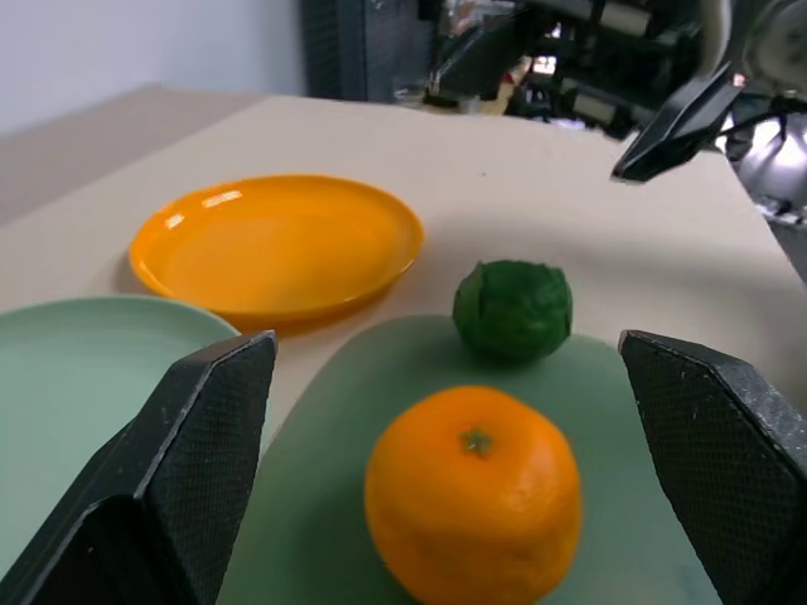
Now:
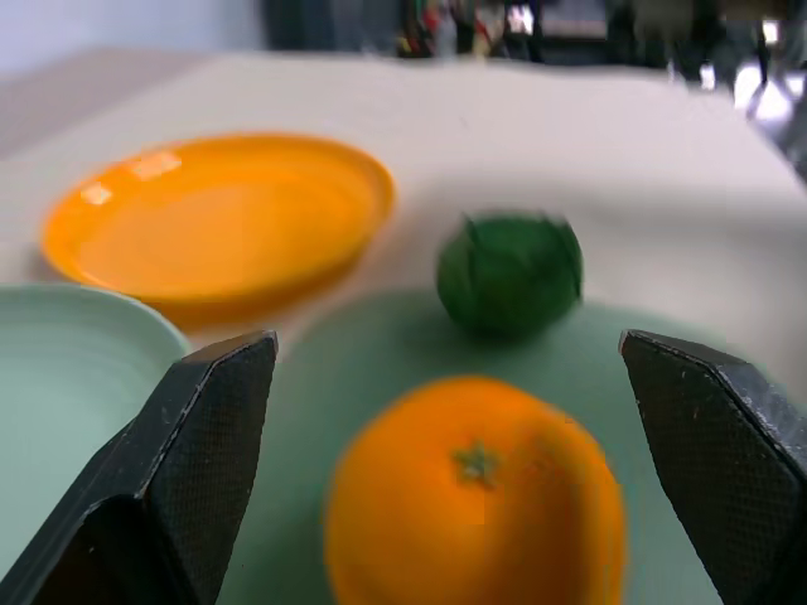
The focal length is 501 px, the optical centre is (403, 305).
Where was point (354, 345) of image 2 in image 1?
[385, 360]
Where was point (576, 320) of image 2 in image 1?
[566, 352]
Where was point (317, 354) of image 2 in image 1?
[354, 365]
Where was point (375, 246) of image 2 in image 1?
[403, 280]
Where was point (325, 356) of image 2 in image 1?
[361, 367]
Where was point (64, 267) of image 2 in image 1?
[151, 282]
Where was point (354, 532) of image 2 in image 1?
[391, 481]
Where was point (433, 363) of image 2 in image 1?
[447, 378]
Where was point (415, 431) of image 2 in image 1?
[435, 417]
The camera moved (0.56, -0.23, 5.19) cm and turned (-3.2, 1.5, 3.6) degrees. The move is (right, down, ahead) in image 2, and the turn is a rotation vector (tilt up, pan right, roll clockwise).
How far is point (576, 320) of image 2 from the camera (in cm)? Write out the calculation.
In image 1: (566, 352)
Lens distortion: small
Corrected for the turn = (566, 352) rotated by (3.2, -1.5, -3.6) degrees = (553, 314)
Shift in x = 553 − 576 = -23 px
Pixels from centre = 553 − 403 = 150 px
Depth = (focal length × move right − pixels from centre × move ahead) ÷ shift = (501 × 0.56 − 150 × 5.19) ÷ (-23) = (280.56 − 778.5) ÷ (-23) = -497.94 ÷ (-23) = 21.6 cm
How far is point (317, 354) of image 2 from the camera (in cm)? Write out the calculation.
In image 1: (354, 365)
Lens distortion: small
Corrected for the turn = (354, 365) rotated by (3.2, -1.5, -3.6) degrees = (344, 340)
Shift in x = 344 − 317 = 27 px
Pixels from centre = 344 − 403 = -59 px
Depth = (focal length × move right − pixels from centre × move ahead) ÷ shift = (501 × 0.56 − (-59) × 5.19) ÷ 27 = (280.56 − (-306.21)) ÷ 27 = 586.77 ÷ 27 = 21.7 cm
